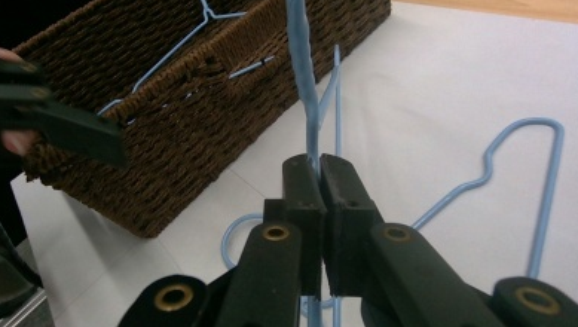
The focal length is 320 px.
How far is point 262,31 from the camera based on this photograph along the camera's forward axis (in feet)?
0.890

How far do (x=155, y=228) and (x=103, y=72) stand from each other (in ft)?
0.865

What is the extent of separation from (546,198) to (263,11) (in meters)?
0.244

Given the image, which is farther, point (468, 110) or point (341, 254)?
point (468, 110)

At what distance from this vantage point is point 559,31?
0.962 ft

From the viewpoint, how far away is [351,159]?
27.9 centimetres

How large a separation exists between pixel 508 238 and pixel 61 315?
35.2 centimetres

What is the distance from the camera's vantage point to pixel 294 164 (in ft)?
0.311

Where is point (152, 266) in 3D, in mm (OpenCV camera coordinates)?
(-118, 89, 275)

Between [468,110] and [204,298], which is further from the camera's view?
[468,110]

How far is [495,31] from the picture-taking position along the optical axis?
1.042 feet

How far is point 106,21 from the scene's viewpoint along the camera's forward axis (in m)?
0.407

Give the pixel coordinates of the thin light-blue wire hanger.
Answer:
[308,100]

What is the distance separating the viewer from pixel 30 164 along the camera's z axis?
7.79 inches

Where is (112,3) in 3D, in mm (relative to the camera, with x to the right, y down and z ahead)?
(-223, -202, 403)

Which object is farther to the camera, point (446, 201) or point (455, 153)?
point (455, 153)

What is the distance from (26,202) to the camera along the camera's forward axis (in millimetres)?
380

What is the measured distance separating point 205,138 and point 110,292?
154 mm
